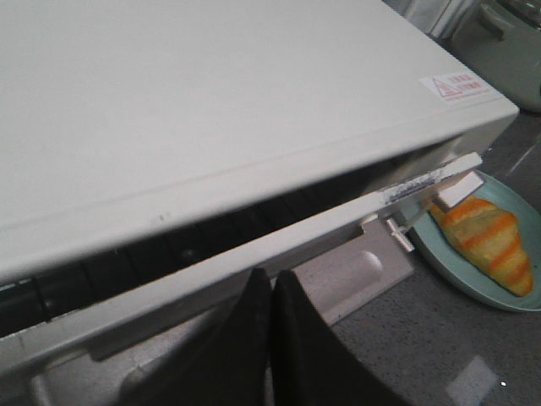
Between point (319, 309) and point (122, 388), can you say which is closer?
point (122, 388)

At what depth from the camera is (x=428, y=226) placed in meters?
0.417

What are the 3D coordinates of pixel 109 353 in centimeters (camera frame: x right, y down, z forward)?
(-5.2, 5.4, 13.5)

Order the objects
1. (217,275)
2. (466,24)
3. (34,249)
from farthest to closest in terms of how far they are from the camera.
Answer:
(466,24) > (217,275) > (34,249)

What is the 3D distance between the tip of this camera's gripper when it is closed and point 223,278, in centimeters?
2.5

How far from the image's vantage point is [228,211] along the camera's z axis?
0.376 feet

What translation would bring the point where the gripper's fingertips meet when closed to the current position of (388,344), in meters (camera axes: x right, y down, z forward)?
(0.091, 0.089, 0.207)

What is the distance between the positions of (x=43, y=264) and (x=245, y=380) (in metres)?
0.051

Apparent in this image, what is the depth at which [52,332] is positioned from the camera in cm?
11.0

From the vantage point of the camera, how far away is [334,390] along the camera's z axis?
0.064 m

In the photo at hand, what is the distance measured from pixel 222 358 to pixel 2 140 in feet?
0.253

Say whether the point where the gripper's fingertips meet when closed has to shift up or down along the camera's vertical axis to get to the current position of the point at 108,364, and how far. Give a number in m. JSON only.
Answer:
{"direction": "down", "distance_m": 0.023}

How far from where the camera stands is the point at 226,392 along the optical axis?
0.205 ft

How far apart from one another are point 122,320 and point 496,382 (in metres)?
0.329

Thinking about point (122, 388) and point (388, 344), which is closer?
point (122, 388)

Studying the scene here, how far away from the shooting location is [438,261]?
1.230 feet

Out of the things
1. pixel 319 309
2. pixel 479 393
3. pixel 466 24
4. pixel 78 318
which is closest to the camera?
pixel 78 318

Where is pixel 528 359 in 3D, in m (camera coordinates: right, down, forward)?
(0.218, 0.147, 0.355)

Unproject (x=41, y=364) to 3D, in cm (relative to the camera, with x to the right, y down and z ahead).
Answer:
(-6.1, 4.8, 11.2)

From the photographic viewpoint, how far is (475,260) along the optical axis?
1.310 ft

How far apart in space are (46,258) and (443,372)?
12.69 inches

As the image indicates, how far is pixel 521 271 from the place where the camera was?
1.321 ft

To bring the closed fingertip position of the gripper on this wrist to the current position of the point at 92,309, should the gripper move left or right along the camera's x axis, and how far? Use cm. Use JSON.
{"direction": "left", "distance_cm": 4.9}

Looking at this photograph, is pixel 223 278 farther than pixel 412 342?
No

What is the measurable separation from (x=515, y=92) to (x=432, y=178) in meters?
0.566

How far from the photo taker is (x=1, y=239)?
0.285 feet

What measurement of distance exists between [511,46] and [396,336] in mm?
550
